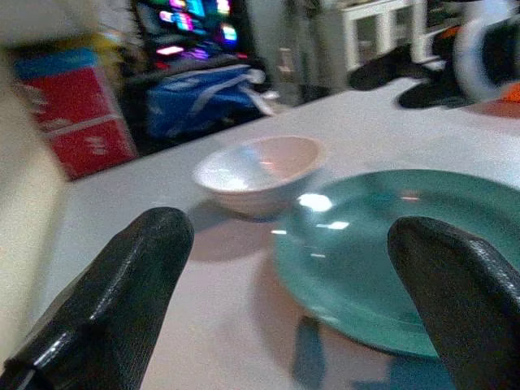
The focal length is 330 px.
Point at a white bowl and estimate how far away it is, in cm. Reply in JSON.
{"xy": [257, 176], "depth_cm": 45.9}
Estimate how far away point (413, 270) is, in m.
0.089
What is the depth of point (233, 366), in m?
0.233
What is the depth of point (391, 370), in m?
0.203
